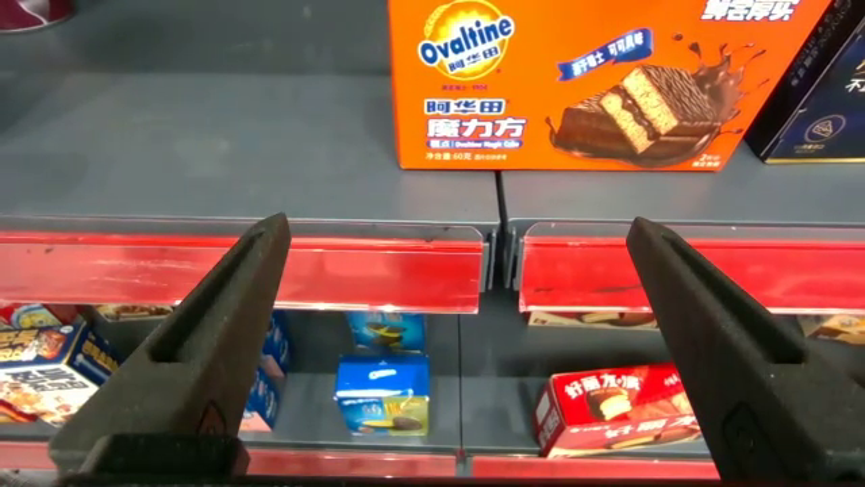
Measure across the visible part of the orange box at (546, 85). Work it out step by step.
Physical size ≈ 17.1 cm
Opposite edges: (392, 85), (775, 85)
Size in the image = 775 − 392 = 383 px
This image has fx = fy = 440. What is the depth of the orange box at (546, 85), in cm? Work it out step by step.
Depth = focal length × physical size / size in the image = 440 × 17.1 / 383 = 19.6 cm
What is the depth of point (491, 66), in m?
0.191
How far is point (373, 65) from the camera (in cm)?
30.9
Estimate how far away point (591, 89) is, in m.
0.199
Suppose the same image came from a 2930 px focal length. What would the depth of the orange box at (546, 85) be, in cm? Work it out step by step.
Depth = focal length × physical size / size in the image = 2930 × 17.1 / 383 = 130.8 cm
